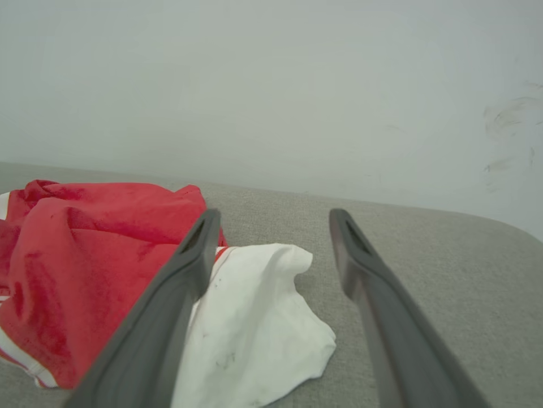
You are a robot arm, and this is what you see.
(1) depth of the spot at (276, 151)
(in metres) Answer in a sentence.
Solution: The camera sees the spot at (276, 151) at a depth of 0.567m.
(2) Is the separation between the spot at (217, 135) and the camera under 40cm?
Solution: No
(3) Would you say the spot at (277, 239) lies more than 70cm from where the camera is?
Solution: No
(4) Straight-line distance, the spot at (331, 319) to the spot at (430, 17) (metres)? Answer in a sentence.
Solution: The straight-line distance between the spot at (331, 319) and the spot at (430, 17) is 0.477m.
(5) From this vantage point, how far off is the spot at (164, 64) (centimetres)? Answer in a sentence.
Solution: The spot at (164, 64) sits 51.3cm from the camera.
